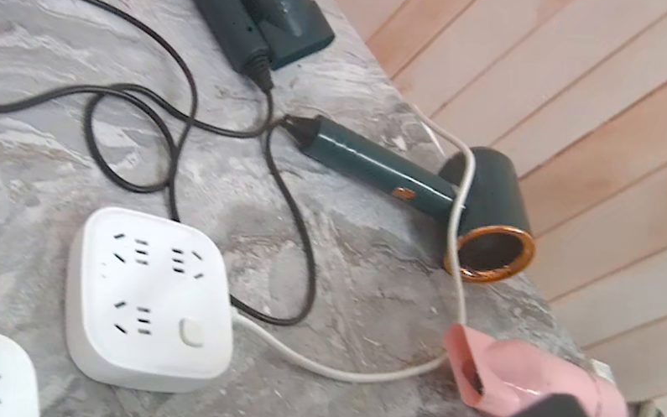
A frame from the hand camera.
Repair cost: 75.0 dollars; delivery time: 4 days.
> What's the 3D distance the spot at (339, 315) to the copper-ringed dryer at (490, 210) (millimeters)? Answer in JSON.
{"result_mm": 189}
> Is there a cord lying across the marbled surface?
Yes, cords are lying across the marbled surface.
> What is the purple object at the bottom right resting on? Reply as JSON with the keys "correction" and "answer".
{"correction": "The object at the bottom right is pink, not purple.", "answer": "a grey marbled surface"}
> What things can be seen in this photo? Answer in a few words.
Hair dryers, power strips, cords, marbled surface, wood planks.
> From this vantage point, how far off is the spot at (358, 34) (millimeters)? Answer in JSON.
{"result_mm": 718}
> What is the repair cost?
The repair cost is 75.0 dollars.
> What's the spatial distance between the spot at (246, 305) and the spot at (388, 71) (millimeters)? Answer in JSON.
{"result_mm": 474}
> The copper-ringed dryer at (490, 210) vs the spot at (113, 72): is the first one nearer the camera? Answer in JSON.
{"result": false}
